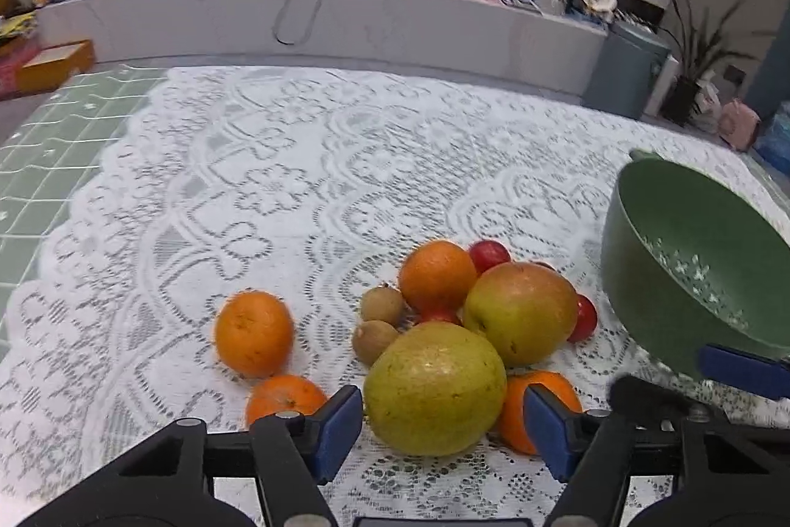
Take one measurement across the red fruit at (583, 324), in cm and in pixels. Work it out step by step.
True size ≈ 2.9 cm
Edges: (580, 341), (590, 300)
Size in pixels = √((590 − 580)² + (341 − 300)²) = 42 px
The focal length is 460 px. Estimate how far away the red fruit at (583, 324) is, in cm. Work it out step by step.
Distance = focal length × true size ÷ size in pixels = 460 × 2.9 ÷ 42 = 31.8 cm
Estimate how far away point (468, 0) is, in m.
1.442
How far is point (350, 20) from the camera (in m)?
1.445
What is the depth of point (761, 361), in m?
0.183
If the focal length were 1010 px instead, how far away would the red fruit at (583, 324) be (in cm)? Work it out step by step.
Distance = focal length × true size ÷ size in pixels = 1010 × 2.9 ÷ 42 = 69.7 cm
